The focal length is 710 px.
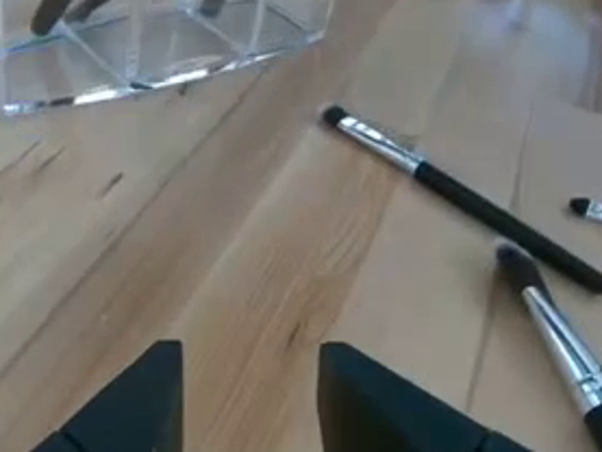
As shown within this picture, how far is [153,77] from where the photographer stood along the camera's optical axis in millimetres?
325

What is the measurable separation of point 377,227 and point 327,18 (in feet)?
0.57

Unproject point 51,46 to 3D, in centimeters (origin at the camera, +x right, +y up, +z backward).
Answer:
(-11.9, 8.6, -32.5)

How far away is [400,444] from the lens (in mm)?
77

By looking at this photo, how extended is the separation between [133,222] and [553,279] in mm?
155

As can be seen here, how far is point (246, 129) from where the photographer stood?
30.9cm

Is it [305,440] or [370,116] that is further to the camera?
[370,116]

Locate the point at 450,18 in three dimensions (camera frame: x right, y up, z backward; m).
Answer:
(0.088, 0.124, -0.446)

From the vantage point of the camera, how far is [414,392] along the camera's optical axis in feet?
0.29

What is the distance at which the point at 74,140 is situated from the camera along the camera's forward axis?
0.28m

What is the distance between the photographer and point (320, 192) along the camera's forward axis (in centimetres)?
28.5

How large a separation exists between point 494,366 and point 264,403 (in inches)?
3.10

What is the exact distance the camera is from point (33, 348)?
0.20 meters

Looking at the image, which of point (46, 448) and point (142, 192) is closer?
point (46, 448)

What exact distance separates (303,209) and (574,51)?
9.81 inches

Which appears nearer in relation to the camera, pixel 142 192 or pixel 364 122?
pixel 142 192

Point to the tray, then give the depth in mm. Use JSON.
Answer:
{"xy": [105, 57], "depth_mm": 326}

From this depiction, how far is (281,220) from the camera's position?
266 mm
